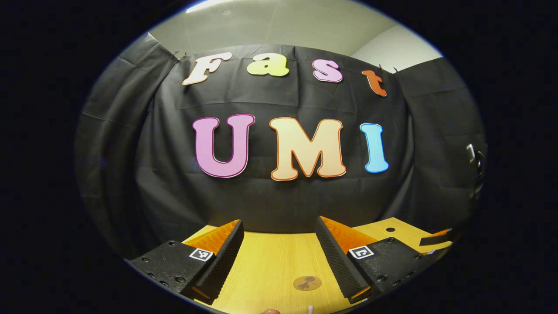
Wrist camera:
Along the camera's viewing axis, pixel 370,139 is 59.3 centimetres out.
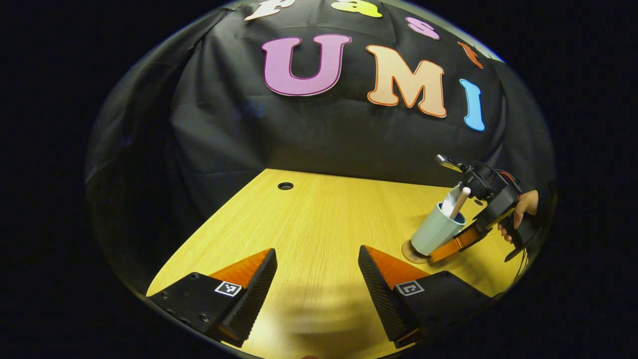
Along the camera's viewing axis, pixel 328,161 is 59.2 centimetres out.
